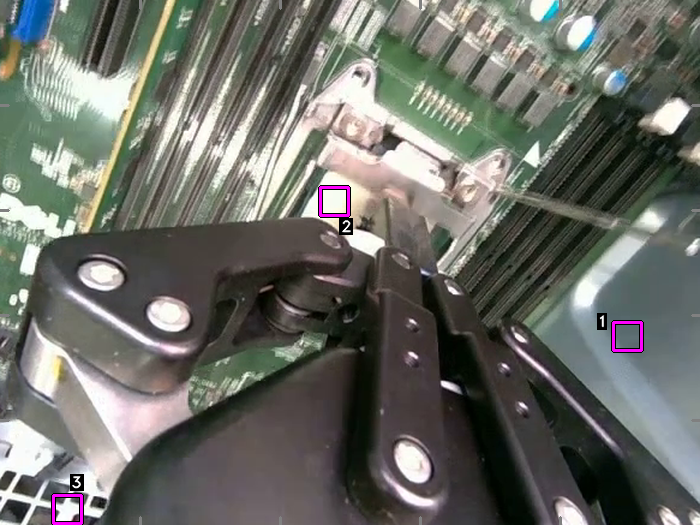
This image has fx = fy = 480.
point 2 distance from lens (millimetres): 160
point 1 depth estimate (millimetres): 168
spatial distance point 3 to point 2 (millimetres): 218
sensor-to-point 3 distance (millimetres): 242
